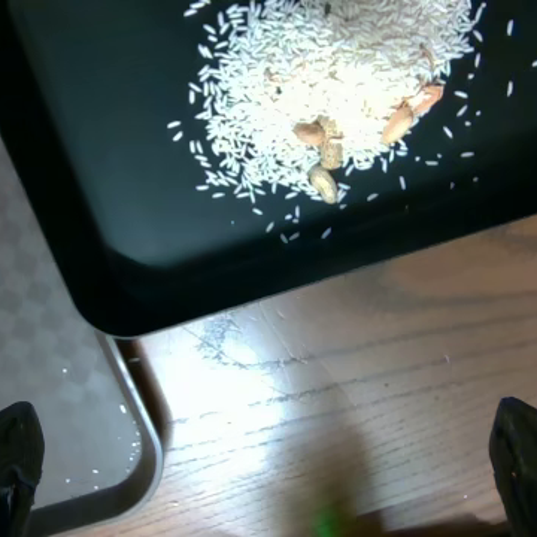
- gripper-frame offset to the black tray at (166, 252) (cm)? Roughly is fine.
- left by 5 centimeters / down by 3 centimeters / forward by 17 centimeters
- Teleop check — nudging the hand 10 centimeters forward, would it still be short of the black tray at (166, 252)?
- yes
